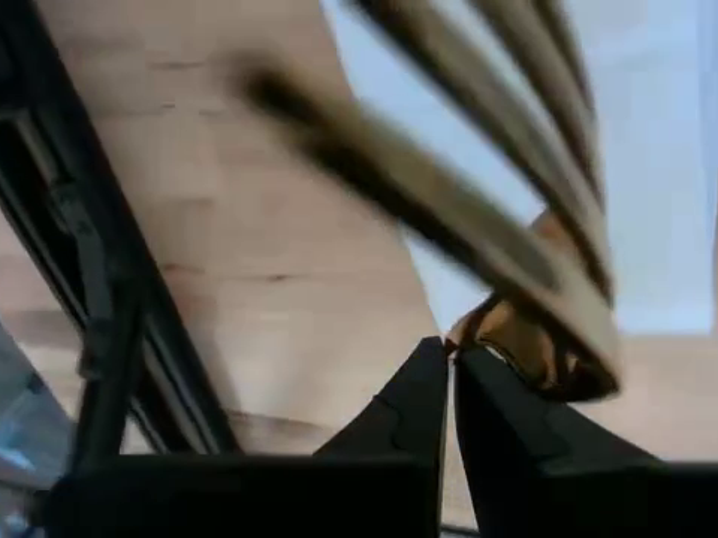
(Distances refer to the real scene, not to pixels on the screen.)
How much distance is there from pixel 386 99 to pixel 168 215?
0.154m

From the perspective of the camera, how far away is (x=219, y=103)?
23.7 centimetres

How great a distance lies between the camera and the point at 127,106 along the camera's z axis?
0.840ft

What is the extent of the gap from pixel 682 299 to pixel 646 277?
20mm

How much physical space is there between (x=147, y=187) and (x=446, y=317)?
0.603 ft

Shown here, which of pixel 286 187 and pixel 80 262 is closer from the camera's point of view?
pixel 286 187

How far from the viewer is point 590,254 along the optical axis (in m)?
0.207

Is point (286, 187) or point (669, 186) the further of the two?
point (286, 187)

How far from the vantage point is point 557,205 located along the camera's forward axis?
0.200 m

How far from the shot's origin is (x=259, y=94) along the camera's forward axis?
8.91 inches

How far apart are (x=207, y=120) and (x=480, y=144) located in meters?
0.135

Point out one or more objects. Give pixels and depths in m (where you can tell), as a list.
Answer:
- gold fork (506, 135): 0.193 m
- tines (534, 336)

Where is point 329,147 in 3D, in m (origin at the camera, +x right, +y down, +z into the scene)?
(-0.013, -0.057, 0.228)

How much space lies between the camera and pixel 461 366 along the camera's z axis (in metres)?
0.089

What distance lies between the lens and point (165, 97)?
24.6 cm

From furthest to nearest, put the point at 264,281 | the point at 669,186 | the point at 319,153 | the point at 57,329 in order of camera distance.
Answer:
the point at 57,329 > the point at 264,281 > the point at 319,153 > the point at 669,186

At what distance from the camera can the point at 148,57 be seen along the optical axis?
0.776ft

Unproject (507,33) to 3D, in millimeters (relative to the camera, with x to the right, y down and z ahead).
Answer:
(54, -86, 173)
